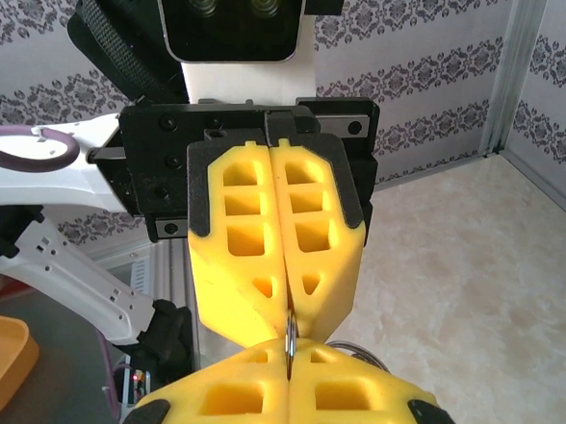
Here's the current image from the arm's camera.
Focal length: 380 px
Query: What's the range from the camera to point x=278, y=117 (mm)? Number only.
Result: 139
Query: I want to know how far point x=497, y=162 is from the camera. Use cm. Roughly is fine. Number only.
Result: 81
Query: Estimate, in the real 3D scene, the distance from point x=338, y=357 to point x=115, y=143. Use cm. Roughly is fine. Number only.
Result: 25
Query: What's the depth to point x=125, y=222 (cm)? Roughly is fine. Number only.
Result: 81
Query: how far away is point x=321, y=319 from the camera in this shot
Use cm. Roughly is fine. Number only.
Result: 10
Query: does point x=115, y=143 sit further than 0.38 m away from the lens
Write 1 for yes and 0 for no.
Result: 0
